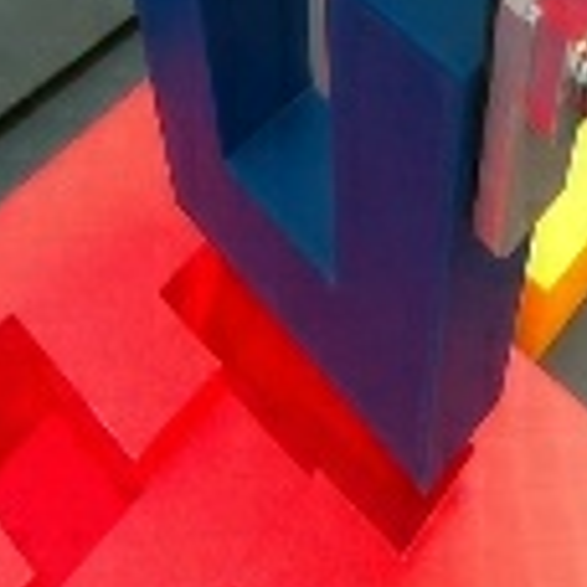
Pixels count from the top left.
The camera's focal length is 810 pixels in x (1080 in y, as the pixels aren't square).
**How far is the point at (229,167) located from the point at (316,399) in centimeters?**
9.0

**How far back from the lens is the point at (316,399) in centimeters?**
28.0

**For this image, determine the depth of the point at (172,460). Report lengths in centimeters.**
24.8

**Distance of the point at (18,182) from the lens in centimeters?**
37.3

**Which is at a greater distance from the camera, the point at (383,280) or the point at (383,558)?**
point at (383,558)

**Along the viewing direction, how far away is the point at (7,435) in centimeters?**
29.1

